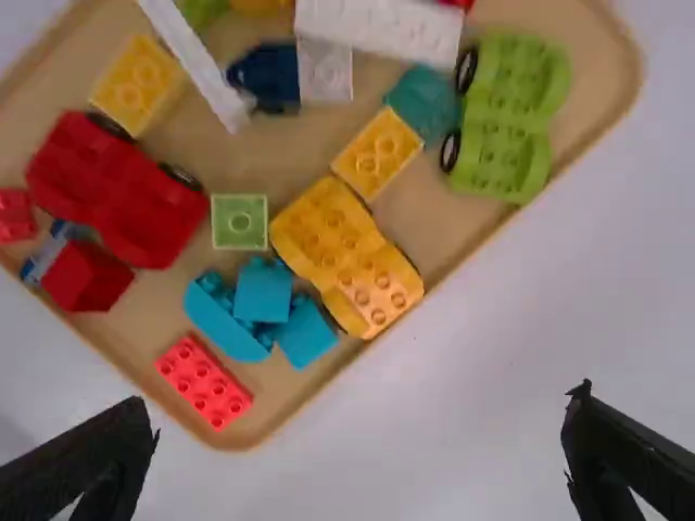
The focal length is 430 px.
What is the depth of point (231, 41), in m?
0.255
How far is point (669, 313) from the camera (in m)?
0.304
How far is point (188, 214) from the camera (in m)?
0.248
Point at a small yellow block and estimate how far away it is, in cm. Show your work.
Location: (377, 152)
Opposite edges: (348, 183), (407, 125)
Size in pixels = sqrt((407 - 348)^2 + (183 - 125)^2) = 83 px
Physical size: about 4.8 cm
Depth = focal length * physical size / size in pixels = 430 * 4.8 / 83 = 24.9 cm
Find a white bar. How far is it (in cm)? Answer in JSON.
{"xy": [379, 28], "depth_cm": 23.8}
